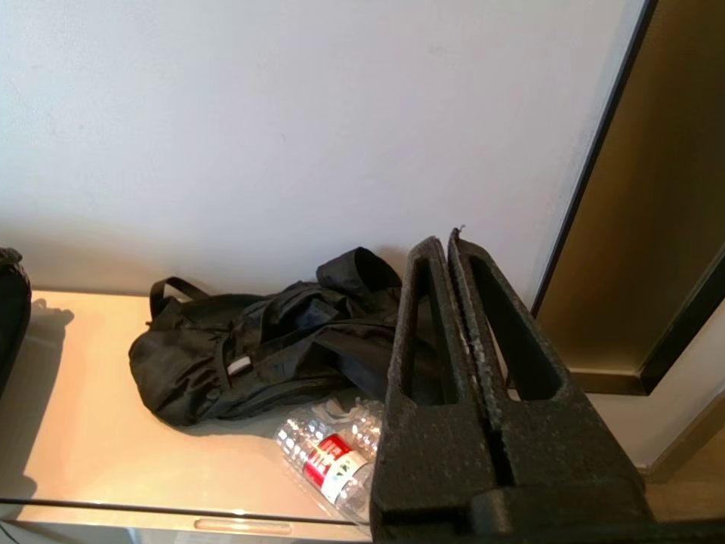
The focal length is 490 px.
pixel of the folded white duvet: Folded white duvet not visible
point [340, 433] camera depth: 613 millimeters
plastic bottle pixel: [327, 456]
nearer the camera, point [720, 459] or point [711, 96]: Point [711, 96]
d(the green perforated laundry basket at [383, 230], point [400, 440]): Not in this picture
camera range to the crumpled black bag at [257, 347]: 670 millimeters
